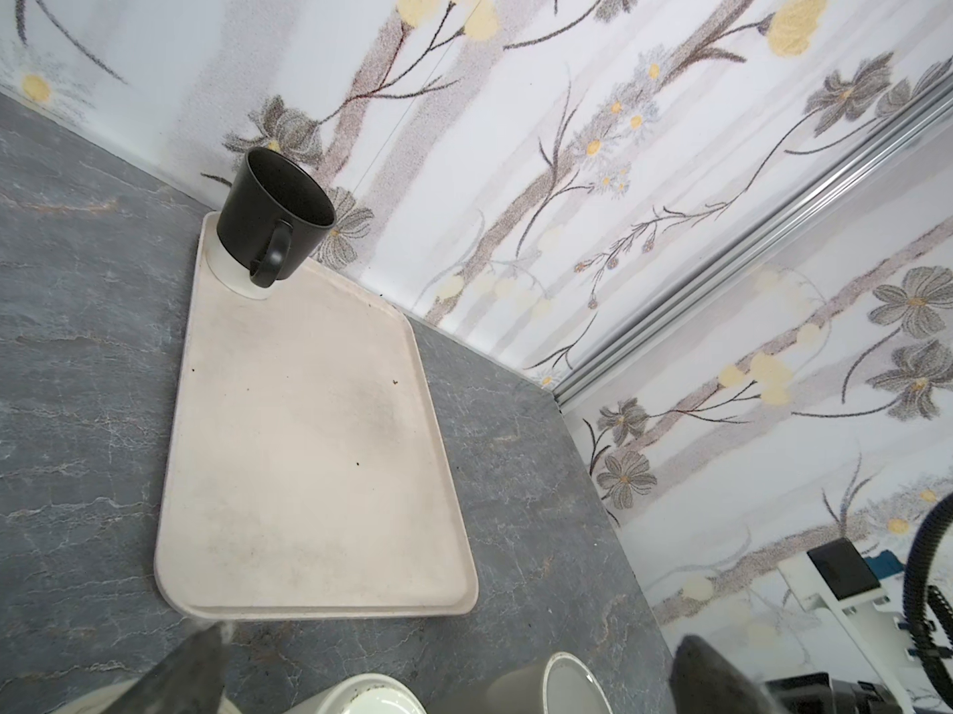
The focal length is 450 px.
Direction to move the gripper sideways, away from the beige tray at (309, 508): right.
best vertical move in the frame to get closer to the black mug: up
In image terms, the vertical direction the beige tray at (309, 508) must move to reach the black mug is up.
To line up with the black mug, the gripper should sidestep left.
